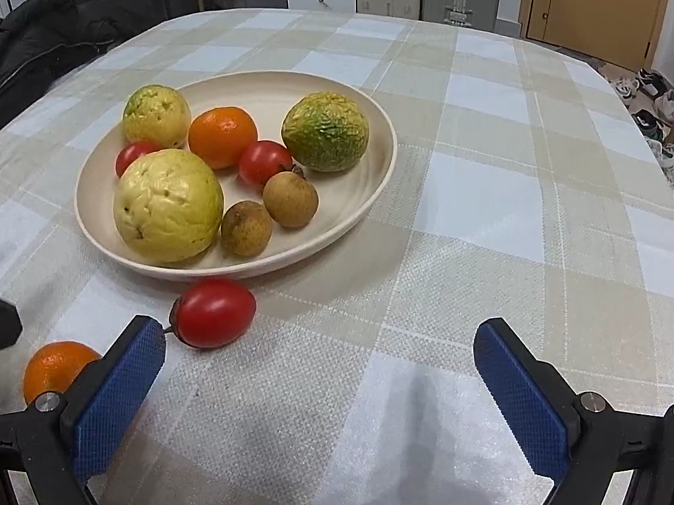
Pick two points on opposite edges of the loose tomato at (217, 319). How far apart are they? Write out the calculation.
Physical span ~ 2.8 cm
Edge pixels: (193, 286), (233, 341)
Span in pixels = sqrt((233 - 193)**2 + (341 - 286)**2) = 68 px
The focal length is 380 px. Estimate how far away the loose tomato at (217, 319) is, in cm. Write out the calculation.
Distance = focal length * physical span / span in pixels = 380 * 2.8 / 68 = 15.6 cm
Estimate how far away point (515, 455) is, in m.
0.11
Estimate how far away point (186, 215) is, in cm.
15.9
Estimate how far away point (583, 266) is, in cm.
17.8
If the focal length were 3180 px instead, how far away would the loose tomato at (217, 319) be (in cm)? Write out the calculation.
Distance = focal length * physical span / span in pixels = 3180 * 2.8 / 68 = 130.9 cm
